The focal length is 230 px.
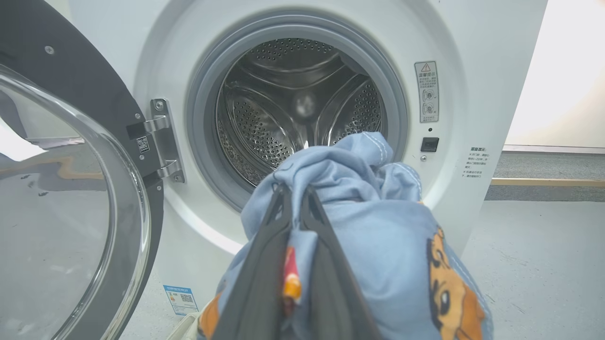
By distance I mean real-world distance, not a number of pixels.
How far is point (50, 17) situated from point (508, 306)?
1.06 meters

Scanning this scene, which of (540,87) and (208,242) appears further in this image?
(540,87)

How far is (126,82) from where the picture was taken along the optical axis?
0.32 meters

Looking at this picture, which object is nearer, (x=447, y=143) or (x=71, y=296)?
(x=71, y=296)

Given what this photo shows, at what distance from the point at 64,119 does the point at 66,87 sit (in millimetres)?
33

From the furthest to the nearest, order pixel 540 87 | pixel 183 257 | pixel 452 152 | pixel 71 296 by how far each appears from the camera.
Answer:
1. pixel 540 87
2. pixel 183 257
3. pixel 452 152
4. pixel 71 296

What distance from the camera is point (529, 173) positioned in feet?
3.61

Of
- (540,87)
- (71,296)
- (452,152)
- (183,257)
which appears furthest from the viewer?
(540,87)

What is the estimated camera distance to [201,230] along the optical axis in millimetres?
437

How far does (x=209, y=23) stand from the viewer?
297mm

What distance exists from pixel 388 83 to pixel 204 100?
0.863 ft

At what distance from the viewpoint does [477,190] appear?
35.0 cm

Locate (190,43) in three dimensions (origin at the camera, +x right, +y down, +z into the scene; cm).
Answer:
(-14.8, -16.6, 31.0)

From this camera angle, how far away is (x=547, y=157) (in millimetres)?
1277

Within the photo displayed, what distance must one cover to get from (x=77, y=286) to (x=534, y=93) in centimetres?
195.6

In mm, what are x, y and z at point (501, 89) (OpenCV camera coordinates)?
(263, -100, 289)

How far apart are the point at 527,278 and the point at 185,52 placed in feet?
3.56

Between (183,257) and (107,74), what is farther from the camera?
(183,257)

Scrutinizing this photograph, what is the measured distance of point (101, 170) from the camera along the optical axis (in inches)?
10.12

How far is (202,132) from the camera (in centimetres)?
36.7

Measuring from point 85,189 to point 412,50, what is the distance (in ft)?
1.39

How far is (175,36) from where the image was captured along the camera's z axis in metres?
0.31

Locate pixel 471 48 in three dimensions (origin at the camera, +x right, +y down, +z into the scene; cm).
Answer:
(21.1, -14.4, 27.4)
